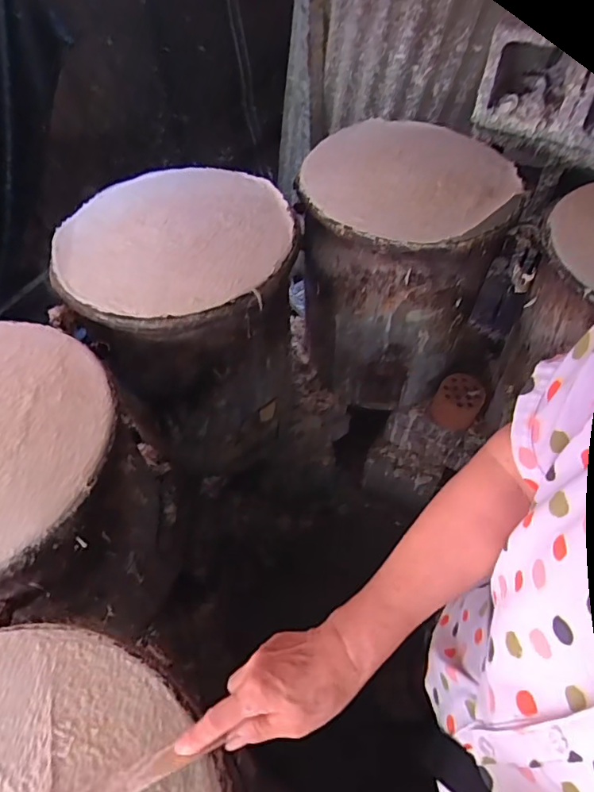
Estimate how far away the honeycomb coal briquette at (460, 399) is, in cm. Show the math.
Endpoints: (472, 376), (442, 428)
Actual size ≈ 13.6 cm
Apparent size = sqrt((472 - 442)^2 + (428 - 376)^2) = 60 px
Focal length ≈ 520 px
Distance = focal length * actual size / apparent size = 520 * 13.6 / 60 = 117.9 cm
